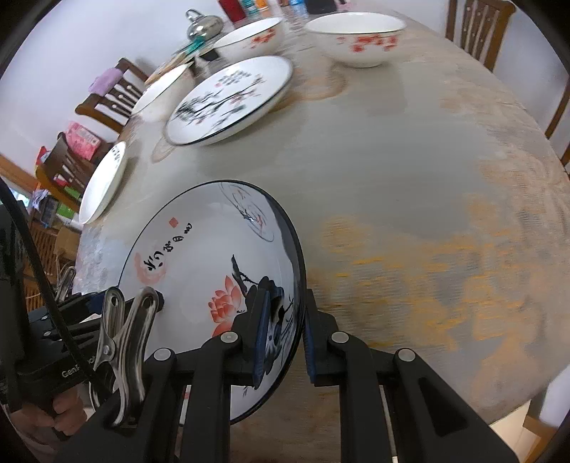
When you look at this picture and think about how far things are from the camera, which would you say is nearer, the point at (300, 234) or the point at (339, 313)?
Answer: point at (339, 313)
what depth is the point at (447, 106) at
Report lengths in inches. Just the number.
Answer: 6.1
How far is the point at (413, 161) away from the point at (402, 234)? Report lengths in inches. Just the number.
Answer: 2.6
Please determine whether the point at (205, 331) is closer to the camera than the point at (150, 162). (yes/no)
Answer: Yes.
If I'm looking through this camera, how far away is the point at (413, 161)? Report lengths in inches. Just the number.
Answer: 5.9
Let me know the depth of the point at (402, 234). Report lengths in inches. Just the number.
Answer: 5.4
